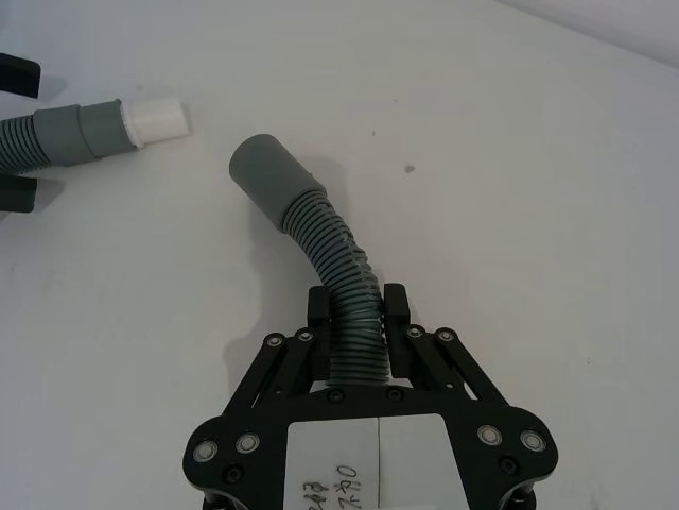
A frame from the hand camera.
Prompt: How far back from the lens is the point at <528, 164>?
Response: About 0.198 m

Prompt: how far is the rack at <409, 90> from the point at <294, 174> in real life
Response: The camera can't see the rack from here.

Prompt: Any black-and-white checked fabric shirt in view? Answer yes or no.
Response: No

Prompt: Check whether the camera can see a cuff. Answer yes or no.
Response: Yes

